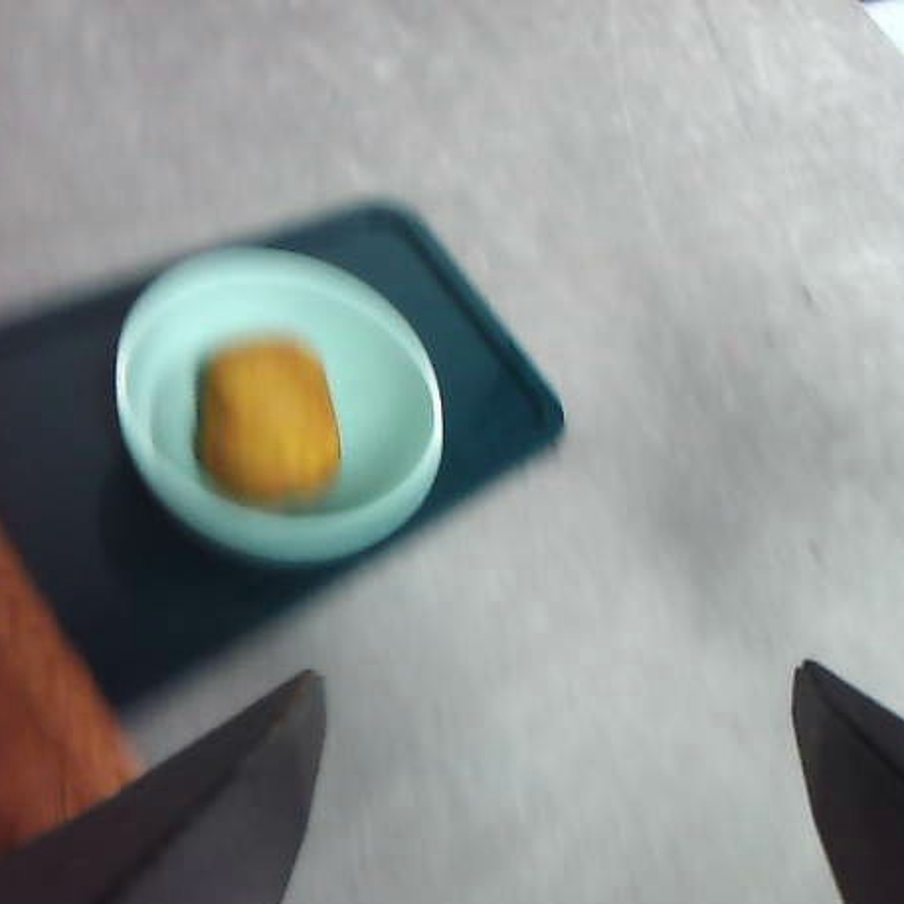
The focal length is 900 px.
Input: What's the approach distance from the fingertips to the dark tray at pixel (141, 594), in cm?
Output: 20.3 centimeters
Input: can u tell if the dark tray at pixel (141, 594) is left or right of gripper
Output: Left
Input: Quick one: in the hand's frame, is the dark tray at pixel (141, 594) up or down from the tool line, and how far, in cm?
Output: Down by 9.3 centimeters
